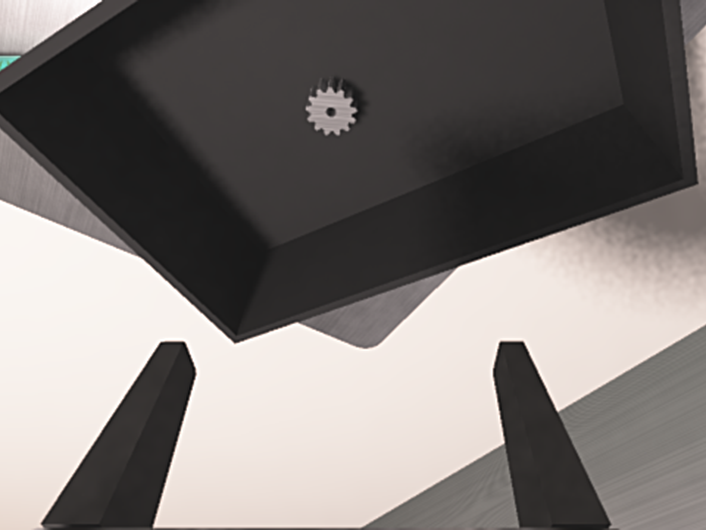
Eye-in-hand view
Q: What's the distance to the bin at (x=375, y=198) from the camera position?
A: It's roughly 32.5 centimeters from the lens.
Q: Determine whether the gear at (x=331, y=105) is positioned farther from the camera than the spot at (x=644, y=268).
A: No
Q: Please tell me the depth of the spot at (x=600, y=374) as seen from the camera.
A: The camera is 44.3 centimeters from the spot at (x=600, y=374).
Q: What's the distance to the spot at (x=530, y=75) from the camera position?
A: About 26.6 centimeters.
